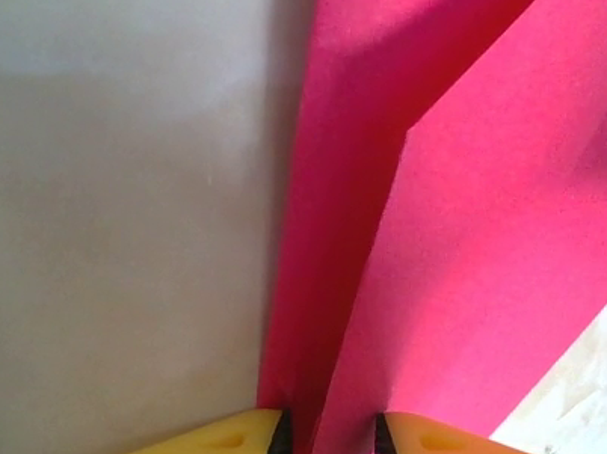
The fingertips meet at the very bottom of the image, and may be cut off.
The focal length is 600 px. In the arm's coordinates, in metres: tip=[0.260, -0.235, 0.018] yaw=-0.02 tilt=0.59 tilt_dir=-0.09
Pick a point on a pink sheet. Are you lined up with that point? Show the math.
Pink sheet: at (521, 9)
Spot straight below the gripper: (333, 438)
Gap right in the picture ≈ 0.030 m
Gap up in the picture ≈ 0.062 m
Picture right, in the arm's axes = (cos(yaw), sin(yaw)) = (cos(-0.02), sin(-0.02)) = (1.000, -0.020)
Picture up, in the arm's axes = (-sin(yaw), cos(yaw)) = (0.020, 1.000)
Move = gap right * picture right + gap up * picture up = 0.030 * (1.000, -0.020) + 0.062 * (0.020, 1.000) = (0.031, 0.061) m
Goal = tip + move = (0.260, -0.235) + (0.031, 0.061) = (0.291, -0.174) m
Length of the move = sqrt(0.031^2 + 0.061^2) = 0.068 m
Lined up (within 0.02 m)? 0.068 >= 0.02, so no
